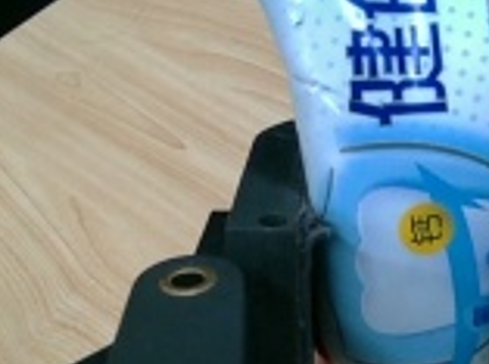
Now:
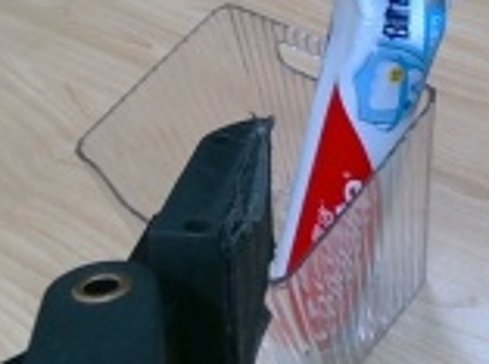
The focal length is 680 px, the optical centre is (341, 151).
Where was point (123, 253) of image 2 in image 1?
out of view
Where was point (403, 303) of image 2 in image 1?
out of view
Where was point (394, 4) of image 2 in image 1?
out of view
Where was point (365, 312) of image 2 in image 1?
out of view
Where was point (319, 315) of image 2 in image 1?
out of view
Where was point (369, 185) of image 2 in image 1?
out of view
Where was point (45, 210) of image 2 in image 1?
out of view
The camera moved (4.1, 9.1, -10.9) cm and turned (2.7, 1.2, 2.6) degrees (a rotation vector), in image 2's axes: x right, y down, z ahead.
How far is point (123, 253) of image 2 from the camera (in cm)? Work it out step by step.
Same point in image 1: out of view, so can't triangulate
Estimated depth ≈ 35.1 cm
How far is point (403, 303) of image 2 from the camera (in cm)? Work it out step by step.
Same point in image 1: out of view, so can't triangulate
Estimated depth ≈ 30.4 cm
